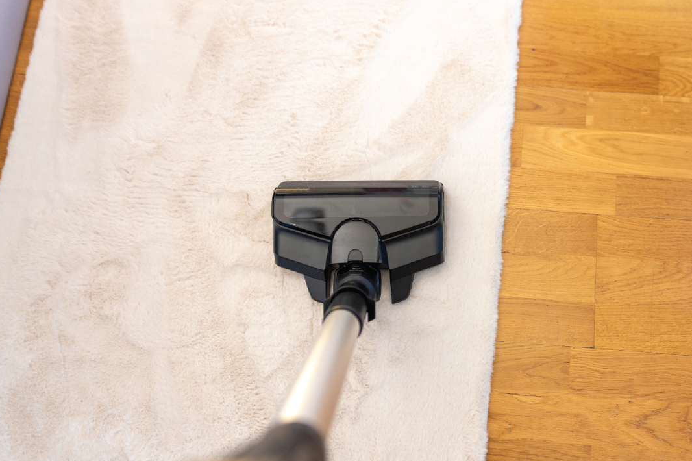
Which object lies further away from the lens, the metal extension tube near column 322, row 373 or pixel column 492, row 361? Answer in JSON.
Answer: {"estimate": "pixel column 492, row 361"}
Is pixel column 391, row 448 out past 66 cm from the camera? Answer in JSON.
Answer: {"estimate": true}
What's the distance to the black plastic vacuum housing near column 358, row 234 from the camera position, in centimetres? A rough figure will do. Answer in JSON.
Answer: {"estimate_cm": 106}
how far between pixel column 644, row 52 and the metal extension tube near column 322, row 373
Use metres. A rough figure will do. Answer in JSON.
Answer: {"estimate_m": 0.88}
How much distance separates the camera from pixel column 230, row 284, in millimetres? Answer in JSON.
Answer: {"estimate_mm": 1144}
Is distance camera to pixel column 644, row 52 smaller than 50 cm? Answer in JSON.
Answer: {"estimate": false}
